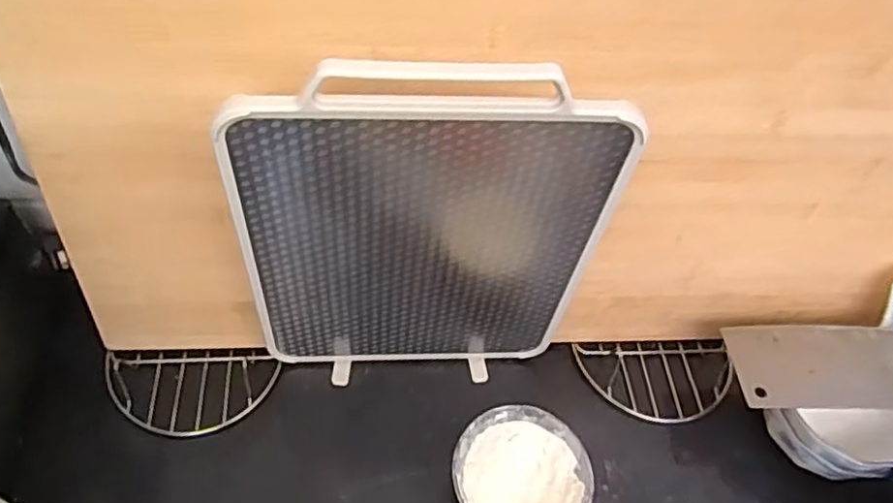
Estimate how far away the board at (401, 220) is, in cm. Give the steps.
Edge pixels: (211, 139), (646, 139)
True span ~ 35.9 cm
Span in pixels = 646 - 211 = 435 px
Focal length ~ 640 px
Distance from the camera = focal length * true span / span in pixels = 640 * 35.9 / 435 = 52.8 cm
